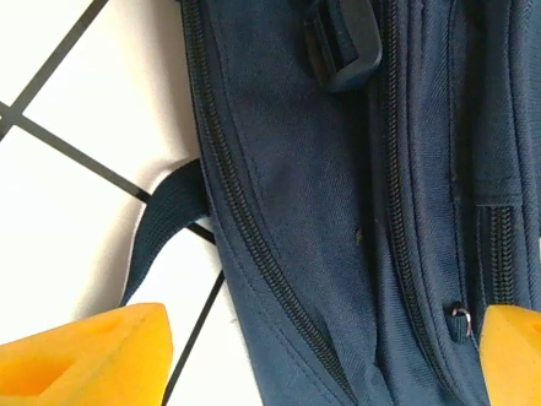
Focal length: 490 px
**Slicing the image top to bottom at a point between the black buckle seen at 341,37 and the loose strap seen at 157,233, would the loose strap seen at 157,233 be in the left or right half?**
left

**Reading this image like a line of English text, which would you reach first, the black buckle seen at 341,37 or the loose strap seen at 157,233?**
the loose strap

